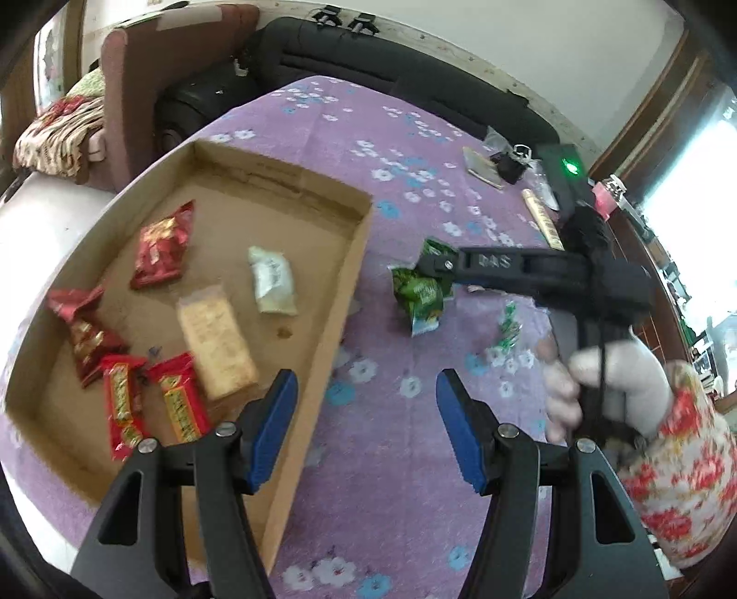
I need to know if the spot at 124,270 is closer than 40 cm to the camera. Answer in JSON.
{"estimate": true}
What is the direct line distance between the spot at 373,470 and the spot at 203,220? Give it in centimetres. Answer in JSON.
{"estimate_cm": 24.1}
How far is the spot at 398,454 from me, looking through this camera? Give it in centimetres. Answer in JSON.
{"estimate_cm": 17.7}
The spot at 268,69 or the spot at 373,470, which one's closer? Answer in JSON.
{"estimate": "spot at 373,470"}
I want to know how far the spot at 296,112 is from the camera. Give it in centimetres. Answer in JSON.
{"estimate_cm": 36.9}
